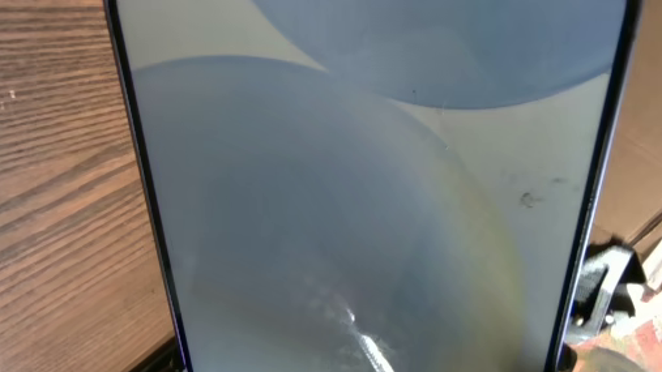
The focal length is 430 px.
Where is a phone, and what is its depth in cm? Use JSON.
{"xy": [372, 135], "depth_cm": 6.7}
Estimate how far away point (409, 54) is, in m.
0.062
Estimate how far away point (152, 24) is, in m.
0.061
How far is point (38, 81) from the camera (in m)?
0.129
